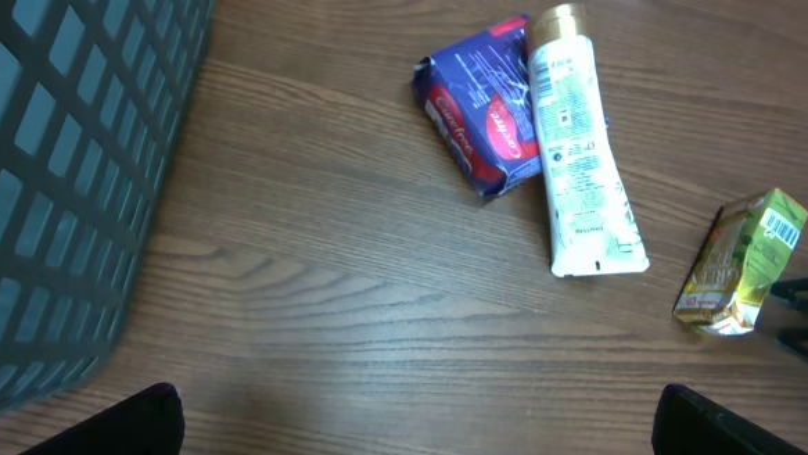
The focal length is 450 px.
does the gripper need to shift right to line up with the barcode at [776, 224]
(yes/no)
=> Yes
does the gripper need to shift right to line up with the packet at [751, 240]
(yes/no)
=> Yes
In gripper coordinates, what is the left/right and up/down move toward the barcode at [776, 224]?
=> Go 31.4 centimeters right and 7.6 centimeters down.
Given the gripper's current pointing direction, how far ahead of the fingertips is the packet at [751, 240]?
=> 27.1 centimeters.
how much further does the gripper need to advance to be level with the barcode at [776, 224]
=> It's 28.4 centimeters.
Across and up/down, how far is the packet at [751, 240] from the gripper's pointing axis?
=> You'd move 28.7 centimeters right and 8.6 centimeters down.
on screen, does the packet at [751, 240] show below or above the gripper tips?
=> In the shot, the packet at [751, 240] is above the gripper tips.
